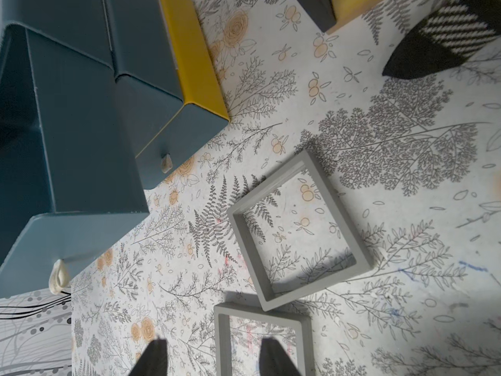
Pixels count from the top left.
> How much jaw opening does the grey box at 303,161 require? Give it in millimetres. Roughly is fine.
110 millimeters
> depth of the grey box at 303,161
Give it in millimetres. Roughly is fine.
240 millimeters
